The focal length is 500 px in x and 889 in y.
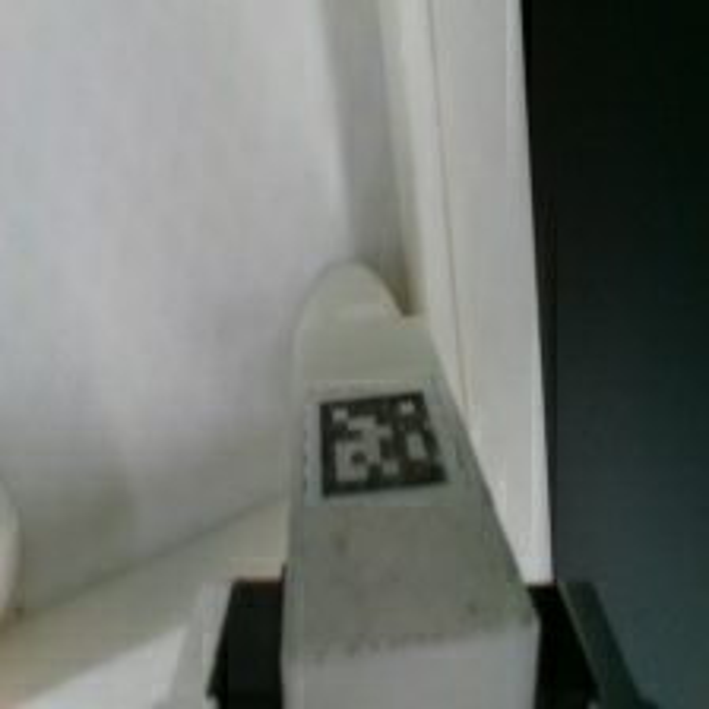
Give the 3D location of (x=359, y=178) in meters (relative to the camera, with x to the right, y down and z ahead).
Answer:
(0.000, -0.026, 0.137)

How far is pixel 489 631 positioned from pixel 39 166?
0.409 ft

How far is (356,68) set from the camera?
13.2 cm

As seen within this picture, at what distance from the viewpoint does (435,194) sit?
11.6cm

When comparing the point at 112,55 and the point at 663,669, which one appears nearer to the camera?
the point at 112,55

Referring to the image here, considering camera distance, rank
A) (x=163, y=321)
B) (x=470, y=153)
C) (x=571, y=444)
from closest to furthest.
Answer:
(x=470, y=153), (x=163, y=321), (x=571, y=444)

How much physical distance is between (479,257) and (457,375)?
1.7 cm

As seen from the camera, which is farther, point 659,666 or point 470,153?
point 659,666

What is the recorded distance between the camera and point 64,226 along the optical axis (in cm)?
13.0

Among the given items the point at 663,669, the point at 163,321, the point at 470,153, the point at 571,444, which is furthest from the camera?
the point at 663,669

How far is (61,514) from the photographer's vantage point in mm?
142

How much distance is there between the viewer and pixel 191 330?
0.138 metres

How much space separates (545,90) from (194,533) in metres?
0.125

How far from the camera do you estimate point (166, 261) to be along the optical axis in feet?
0.440

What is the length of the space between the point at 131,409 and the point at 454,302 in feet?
0.294

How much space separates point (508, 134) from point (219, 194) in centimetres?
7.4

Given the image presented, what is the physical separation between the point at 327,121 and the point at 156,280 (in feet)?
0.170

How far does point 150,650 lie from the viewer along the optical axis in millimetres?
126

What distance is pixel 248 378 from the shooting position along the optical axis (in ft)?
0.467

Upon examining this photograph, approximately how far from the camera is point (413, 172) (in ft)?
0.382

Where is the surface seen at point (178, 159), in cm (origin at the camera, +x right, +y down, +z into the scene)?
(-4.7, -2.8, 13.0)

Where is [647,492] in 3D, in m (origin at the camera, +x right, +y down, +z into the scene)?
(0.099, 0.028, 0.172)

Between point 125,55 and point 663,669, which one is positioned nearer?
point 125,55
